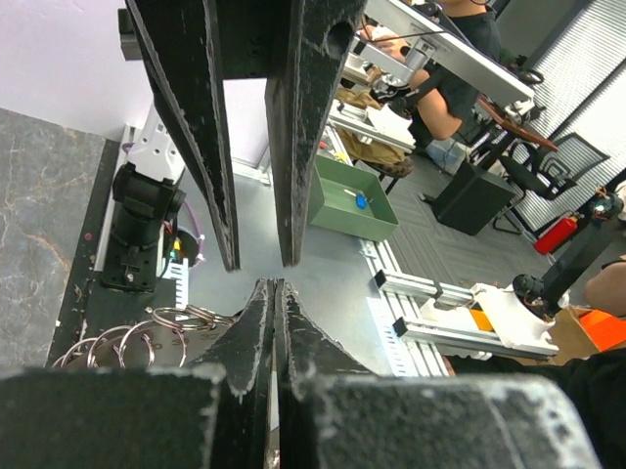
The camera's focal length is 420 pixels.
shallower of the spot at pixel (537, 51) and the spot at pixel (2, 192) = The spot at pixel (2, 192).
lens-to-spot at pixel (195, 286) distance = 60.7 cm.
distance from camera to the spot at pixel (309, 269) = 76.7 cm.
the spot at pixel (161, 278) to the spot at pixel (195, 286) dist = 4.9 cm.
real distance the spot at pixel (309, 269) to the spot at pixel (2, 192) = 49.1 cm.
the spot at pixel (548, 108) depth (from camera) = 420.7 cm.
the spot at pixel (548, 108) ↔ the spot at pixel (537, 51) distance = 57.5 cm.
